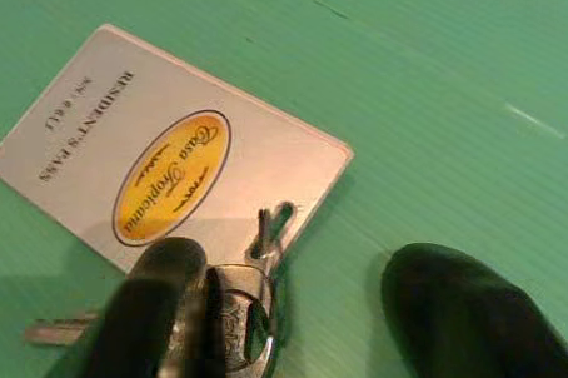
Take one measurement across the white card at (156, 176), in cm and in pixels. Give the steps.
Real size ~ 5.5 cm
Edges: (101, 254), (224, 82)
Apparent size = sqrt((224 - 101)**2 + (254 - 82)**2) = 211 px
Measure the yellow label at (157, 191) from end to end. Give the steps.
Real size ~ 3.9 cm
Edges: (116, 233), (227, 122)
Apparent size = sqrt((227 - 116)**2 + (233 - 122)**2) = 157 px
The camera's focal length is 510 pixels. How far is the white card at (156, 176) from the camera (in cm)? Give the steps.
Distance from the camera = focal length * real size / apparent size = 510 * 5.5 / 211 = 13.3 cm
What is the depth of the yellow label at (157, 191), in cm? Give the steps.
Distance from the camera = focal length * real size / apparent size = 510 * 3.9 / 157 = 12.7 cm
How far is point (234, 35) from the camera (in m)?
0.162
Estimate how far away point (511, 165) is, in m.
0.131
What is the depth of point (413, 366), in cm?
10.4
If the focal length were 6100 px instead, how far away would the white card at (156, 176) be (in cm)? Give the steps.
Distance from the camera = focal length * real size / apparent size = 6100 * 5.5 / 211 = 159.0 cm
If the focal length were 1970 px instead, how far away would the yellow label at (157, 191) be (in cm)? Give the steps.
Distance from the camera = focal length * real size / apparent size = 1970 * 3.9 / 157 = 48.9 cm
